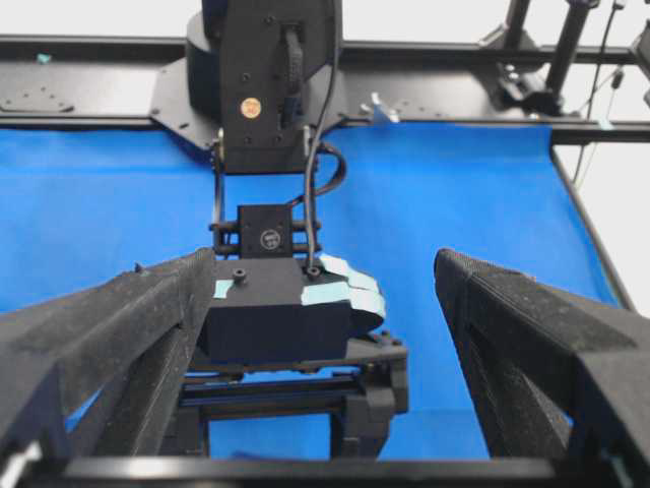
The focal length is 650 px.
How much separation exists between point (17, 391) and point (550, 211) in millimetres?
584

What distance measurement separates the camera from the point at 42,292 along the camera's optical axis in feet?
1.667

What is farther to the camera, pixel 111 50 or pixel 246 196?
pixel 111 50

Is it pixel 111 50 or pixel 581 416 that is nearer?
pixel 581 416

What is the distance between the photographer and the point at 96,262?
533 mm

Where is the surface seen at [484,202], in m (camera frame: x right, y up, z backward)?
(0.162, 0.035, -0.613)

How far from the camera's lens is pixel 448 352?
489 millimetres

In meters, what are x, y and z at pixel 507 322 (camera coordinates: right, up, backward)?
(0.034, -0.015, -0.113)

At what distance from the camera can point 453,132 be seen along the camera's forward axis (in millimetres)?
661

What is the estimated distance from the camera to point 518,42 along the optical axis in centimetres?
80.8

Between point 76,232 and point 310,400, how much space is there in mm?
320

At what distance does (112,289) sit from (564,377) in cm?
8.2

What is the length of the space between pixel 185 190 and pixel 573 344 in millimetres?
533

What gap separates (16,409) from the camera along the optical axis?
3.59 inches

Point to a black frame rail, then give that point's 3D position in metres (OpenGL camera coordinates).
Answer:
(101, 121), at (-0.214, 0.119, -0.649)

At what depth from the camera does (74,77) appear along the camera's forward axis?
2.408ft

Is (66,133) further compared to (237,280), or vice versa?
(66,133)

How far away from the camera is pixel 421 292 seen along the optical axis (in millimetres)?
530
